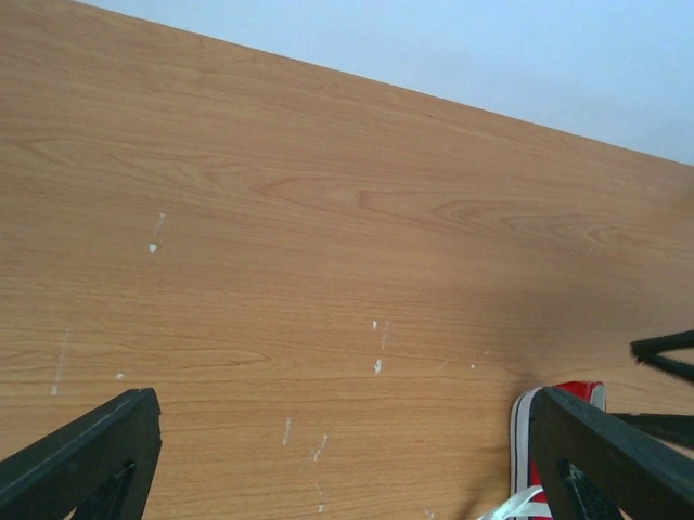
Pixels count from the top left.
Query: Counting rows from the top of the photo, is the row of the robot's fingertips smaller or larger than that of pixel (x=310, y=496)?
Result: Smaller.
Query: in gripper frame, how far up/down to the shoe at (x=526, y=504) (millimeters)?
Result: Down: 250 mm.
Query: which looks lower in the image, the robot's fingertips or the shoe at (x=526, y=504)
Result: The shoe at (x=526, y=504).
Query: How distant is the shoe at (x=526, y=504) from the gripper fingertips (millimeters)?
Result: 329 mm.
